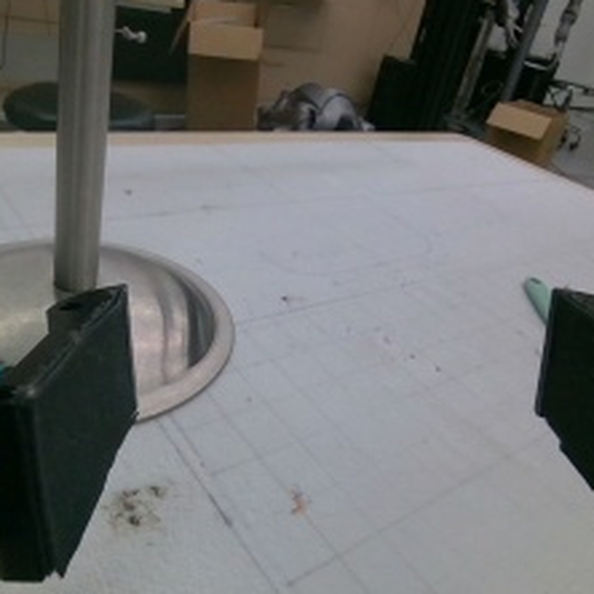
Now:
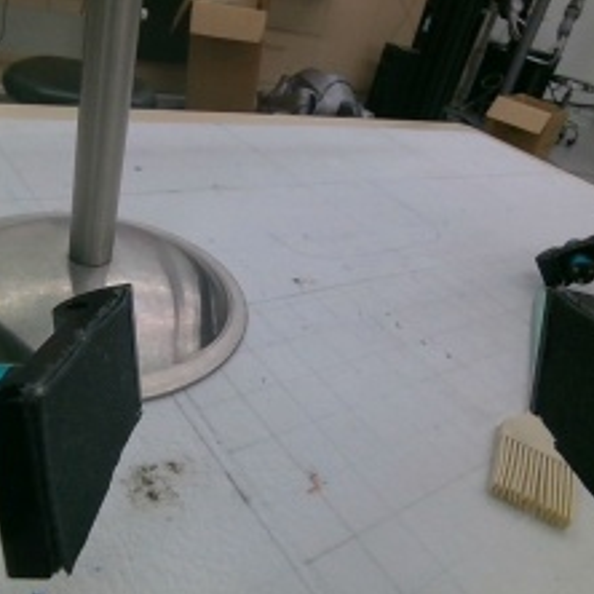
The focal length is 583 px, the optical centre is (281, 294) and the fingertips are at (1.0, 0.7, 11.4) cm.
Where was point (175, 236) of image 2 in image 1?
[163, 258]
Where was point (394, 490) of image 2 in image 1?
[379, 508]
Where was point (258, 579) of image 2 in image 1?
out of view
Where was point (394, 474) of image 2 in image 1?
[379, 492]
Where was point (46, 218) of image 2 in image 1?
[36, 245]
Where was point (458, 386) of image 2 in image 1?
[447, 400]
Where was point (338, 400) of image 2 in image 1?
[324, 417]
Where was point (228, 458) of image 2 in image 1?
[211, 480]
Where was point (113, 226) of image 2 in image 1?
[97, 248]
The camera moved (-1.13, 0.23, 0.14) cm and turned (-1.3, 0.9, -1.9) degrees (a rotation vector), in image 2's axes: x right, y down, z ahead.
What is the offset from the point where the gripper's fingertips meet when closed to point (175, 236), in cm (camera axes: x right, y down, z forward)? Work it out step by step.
In image 1: (163, 258)
Lens distortion: small
With the camera's turn undone = (163, 258) rotated by (1.3, -0.9, 1.9) degrees = (155, 240)
Shift in x = 155 - 175 = -20 px
Pixels from centre = 155 - 281 = -126 px
Depth = (focal length * move right - pixels from centre * move ahead) / shift = (583 * (-1.13) - (-126) * 0.14) / (-20) = (-658.79 - (-17.64)) / (-20) = -641.15 / (-20) = 32.1 cm
Right of the camera = (x - centre x) * depth / focal length = (175 - 281) * 32.1 / 583 = -5.8 cm
Down from the camera = (y - centre y) * depth / focal length = (236 - 294) * 32.1 / 583 = -3.2 cm
From the fingertips = (right, down, depth) - fingertips = (-5.8, -3.2, 32.1) - (1.0, 0.7, 11.4) = (-6.8, -3.9, 20.7) cm
Would closing now pinch that exact spot? no
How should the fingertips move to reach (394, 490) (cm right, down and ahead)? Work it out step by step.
In image 1: (379, 508)
Lens distortion: small
With the camera's turn undone = (379, 508) rotated by (1.3, -0.9, 1.9) degrees = (362, 496)
Shift in x = 362 - 394 = -32 px
Pixels from centre = 362 - 281 = 81 px
Depth = (focal length * move right - pixels from centre * move ahead) / shift = (583 * (-1.13) - 81 * 0.14) / (-32) = (-658.79 - 11.34) / (-32) = -670.13 / (-32) = 20.9 cm
Right of the camera = (x - centre x) * depth / focal length = (394 - 281) * 20.9 / 583 = 4.1 cm
Down from the camera = (y - centre y) * depth / focal length = (490 - 294) * 20.9 / 583 = 7.0 cm
From the fingertips = (right, down, depth) - fingertips = (4.1, 7.0, 20.9) - (1.0, 0.7, 11.4) = (3.1, 6.3, 9.5) cm
Would closing now pinch that exact spot? no
